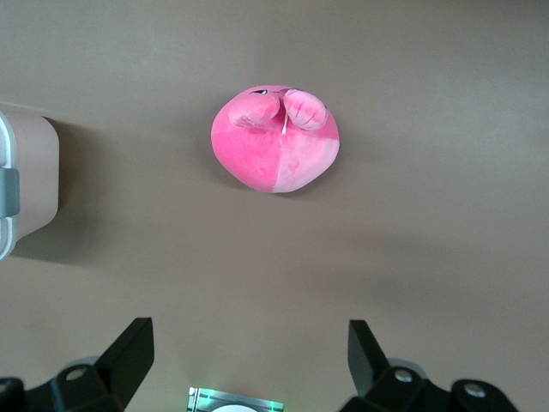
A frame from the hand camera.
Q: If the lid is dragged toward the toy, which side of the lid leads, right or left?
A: right
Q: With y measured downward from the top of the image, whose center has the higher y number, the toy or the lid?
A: the lid
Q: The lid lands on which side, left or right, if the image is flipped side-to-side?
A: right
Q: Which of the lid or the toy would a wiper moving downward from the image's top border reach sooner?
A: the toy
